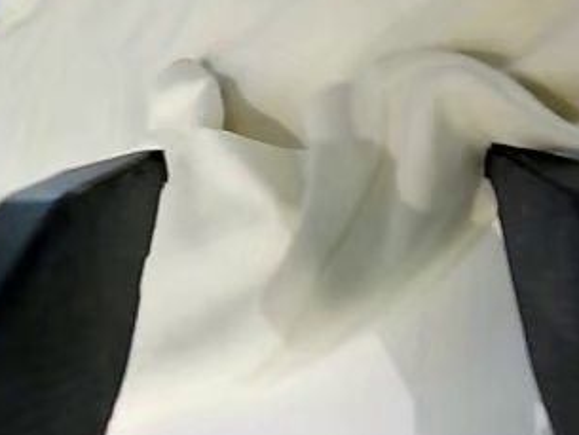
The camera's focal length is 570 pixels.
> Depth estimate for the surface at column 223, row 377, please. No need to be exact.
0.14 meters
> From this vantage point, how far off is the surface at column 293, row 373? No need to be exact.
0.13 meters
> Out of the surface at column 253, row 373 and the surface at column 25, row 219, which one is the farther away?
the surface at column 253, row 373
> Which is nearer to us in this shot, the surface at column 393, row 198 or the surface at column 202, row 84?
the surface at column 393, row 198
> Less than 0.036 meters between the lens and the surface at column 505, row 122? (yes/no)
no
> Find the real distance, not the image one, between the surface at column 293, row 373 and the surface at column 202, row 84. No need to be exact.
0.08 meters
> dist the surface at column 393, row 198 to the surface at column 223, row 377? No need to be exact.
0.07 meters
